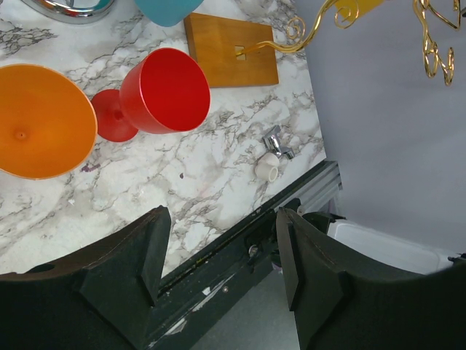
If the red cup located at (162, 98) were slid straight up to the top edge of the photo, would it still be in the right half?
A) no
B) yes
Answer: A
In the camera's view, should the gripper head left or right to get from the orange cup located at (47, 116) to the red cup located at (162, 98)?
A) left
B) right
Answer: B
Measuring the gap starting at the gripper and ending at the orange cup located at (47, 116), which direction would the ruler point, from the camera's view, right or left?
A) left
B) right
Answer: A
